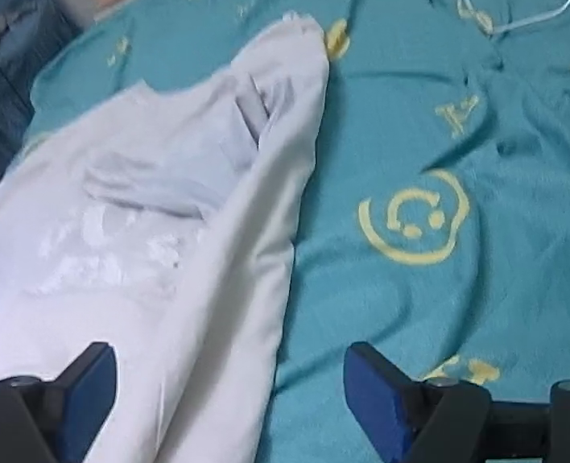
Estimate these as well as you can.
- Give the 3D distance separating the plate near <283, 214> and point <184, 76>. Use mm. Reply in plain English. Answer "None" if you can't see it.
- None
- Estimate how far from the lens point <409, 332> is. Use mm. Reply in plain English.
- Close to 321 millimetres.
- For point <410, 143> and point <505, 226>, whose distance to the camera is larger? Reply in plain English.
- Probably point <410, 143>.
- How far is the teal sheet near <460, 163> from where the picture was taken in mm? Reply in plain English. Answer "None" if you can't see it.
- Maybe 422 millimetres.
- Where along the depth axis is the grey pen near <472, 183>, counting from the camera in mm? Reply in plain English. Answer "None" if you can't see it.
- None
